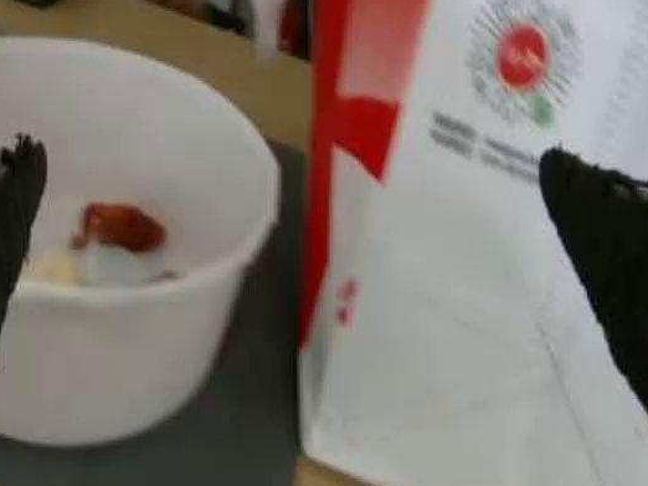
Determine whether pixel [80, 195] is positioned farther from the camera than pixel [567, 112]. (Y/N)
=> Y.
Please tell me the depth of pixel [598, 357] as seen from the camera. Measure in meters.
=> ~0.302 m.
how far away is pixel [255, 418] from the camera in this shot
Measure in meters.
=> ~0.380 m.
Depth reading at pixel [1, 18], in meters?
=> ~0.635 m.
